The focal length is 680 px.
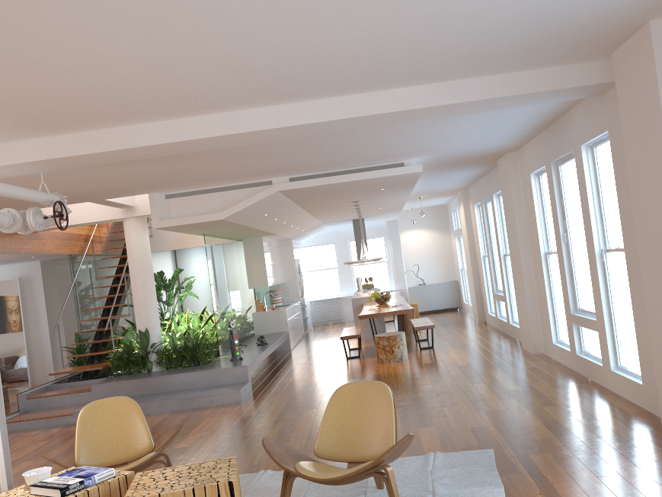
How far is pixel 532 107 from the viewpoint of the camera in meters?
6.12

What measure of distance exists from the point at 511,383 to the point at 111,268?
8.45 metres

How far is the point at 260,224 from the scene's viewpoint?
34.9 ft

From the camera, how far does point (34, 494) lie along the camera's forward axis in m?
3.61

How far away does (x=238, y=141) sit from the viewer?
5572mm

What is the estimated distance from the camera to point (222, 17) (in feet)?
11.1

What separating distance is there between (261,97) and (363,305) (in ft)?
26.9

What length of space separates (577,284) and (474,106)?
284cm

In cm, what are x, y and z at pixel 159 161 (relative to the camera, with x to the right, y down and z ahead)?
(-161, -82, 644)

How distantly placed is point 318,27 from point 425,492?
9.45 ft

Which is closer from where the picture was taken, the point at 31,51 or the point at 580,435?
the point at 31,51

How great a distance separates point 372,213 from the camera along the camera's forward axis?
47.0 ft

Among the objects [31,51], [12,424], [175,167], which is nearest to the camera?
[31,51]

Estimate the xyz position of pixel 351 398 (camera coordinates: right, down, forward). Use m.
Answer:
(0.13, 0.98, 4.39)

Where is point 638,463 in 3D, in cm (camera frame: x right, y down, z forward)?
(197, 138, 425)

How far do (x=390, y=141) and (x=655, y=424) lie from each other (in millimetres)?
3601

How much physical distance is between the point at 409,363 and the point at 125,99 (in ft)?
20.3

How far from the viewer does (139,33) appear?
3.45m

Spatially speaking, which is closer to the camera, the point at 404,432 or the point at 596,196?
the point at 404,432

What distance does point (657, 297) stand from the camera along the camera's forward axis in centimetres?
467

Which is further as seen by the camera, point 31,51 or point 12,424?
point 12,424

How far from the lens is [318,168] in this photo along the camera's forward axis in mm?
8152

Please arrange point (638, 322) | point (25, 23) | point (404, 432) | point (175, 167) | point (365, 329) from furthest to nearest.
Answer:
1. point (365, 329)
2. point (175, 167)
3. point (404, 432)
4. point (638, 322)
5. point (25, 23)
